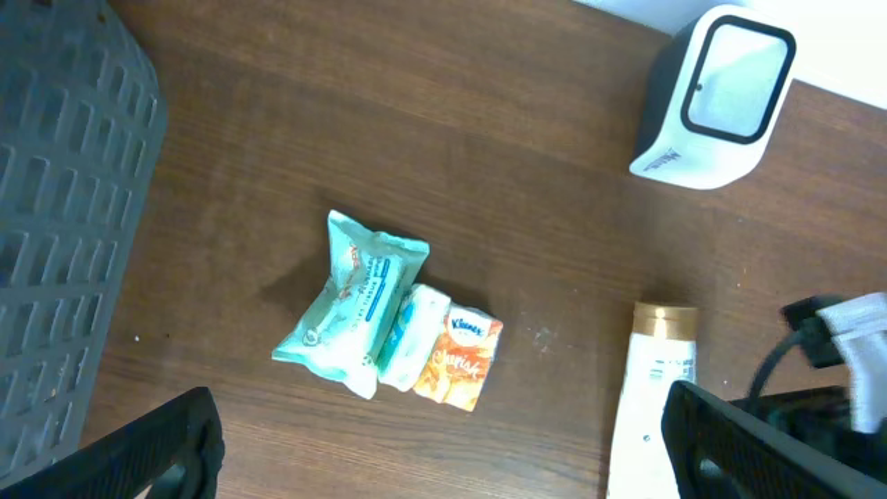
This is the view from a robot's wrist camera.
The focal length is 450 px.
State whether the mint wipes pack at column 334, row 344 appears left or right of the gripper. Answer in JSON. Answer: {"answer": "left"}
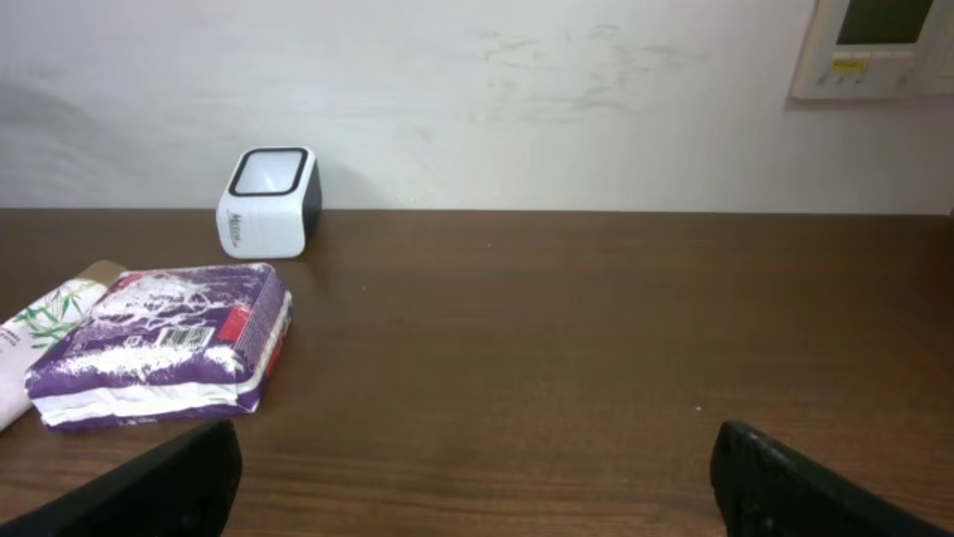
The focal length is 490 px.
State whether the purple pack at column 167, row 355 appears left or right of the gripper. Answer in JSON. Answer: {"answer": "left"}
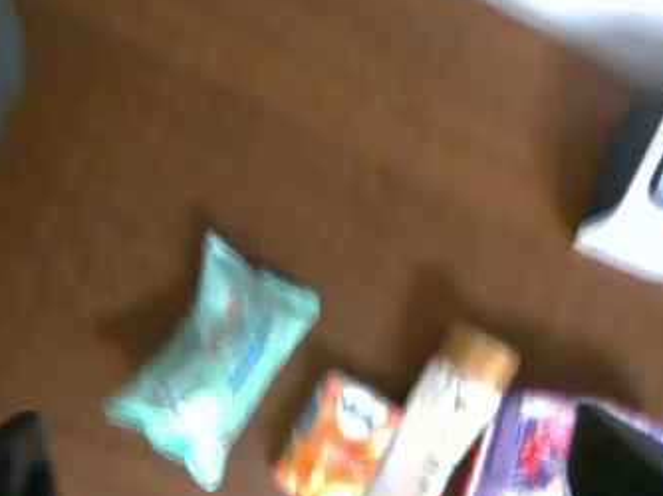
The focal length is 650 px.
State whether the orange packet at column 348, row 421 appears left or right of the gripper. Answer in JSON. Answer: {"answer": "right"}
